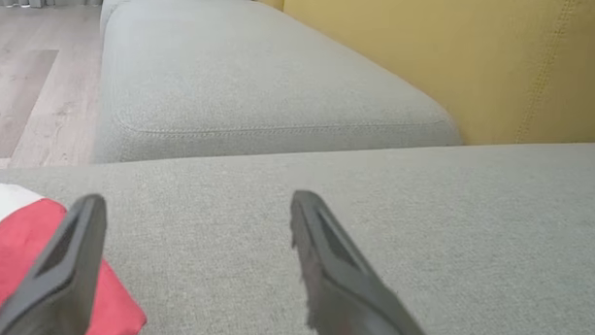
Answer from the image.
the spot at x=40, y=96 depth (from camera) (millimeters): 1599
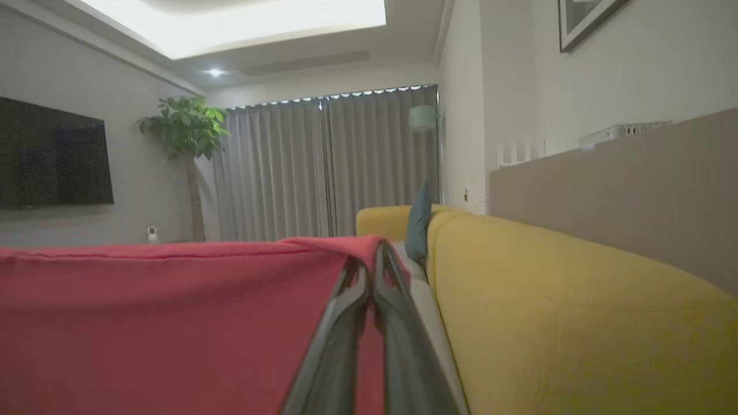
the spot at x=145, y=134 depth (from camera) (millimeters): 2814
